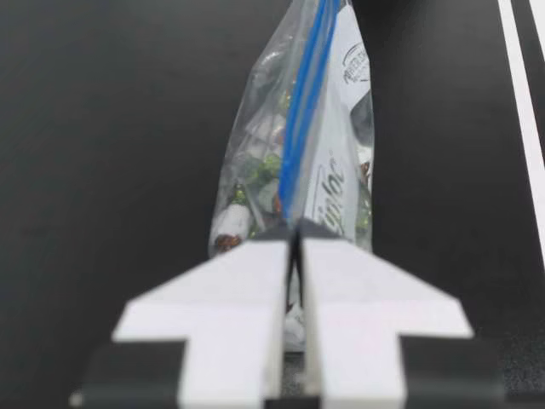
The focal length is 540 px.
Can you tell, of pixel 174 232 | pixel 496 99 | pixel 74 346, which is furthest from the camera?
pixel 496 99

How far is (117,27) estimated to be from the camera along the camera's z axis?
1.268 feet

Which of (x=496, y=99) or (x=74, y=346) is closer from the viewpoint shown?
(x=74, y=346)

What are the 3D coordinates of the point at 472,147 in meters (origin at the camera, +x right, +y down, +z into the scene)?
(0.113, -0.033, 0.337)

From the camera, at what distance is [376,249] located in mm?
288

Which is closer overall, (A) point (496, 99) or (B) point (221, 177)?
(B) point (221, 177)

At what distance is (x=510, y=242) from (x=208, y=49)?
23.3cm

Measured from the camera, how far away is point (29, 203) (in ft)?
0.960

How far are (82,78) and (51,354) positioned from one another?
0.611 feet

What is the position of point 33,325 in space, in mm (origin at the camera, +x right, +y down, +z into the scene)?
(-119, 58, 252)

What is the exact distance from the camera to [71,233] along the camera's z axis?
0.928 feet

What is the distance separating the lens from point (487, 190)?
0.317m

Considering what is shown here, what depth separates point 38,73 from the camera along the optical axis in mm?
354

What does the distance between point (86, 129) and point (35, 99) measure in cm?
4.4

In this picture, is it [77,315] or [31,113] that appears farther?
[31,113]

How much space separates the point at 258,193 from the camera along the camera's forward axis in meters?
0.265

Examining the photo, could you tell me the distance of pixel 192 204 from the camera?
0.978 ft

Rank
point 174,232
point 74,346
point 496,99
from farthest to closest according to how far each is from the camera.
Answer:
1. point 496,99
2. point 174,232
3. point 74,346

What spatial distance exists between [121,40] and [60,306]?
0.664ft

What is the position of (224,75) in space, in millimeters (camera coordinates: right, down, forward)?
(-43, -84, 363)

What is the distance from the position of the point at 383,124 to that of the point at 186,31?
159mm

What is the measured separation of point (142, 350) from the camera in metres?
0.062

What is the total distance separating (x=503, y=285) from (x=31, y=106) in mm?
294
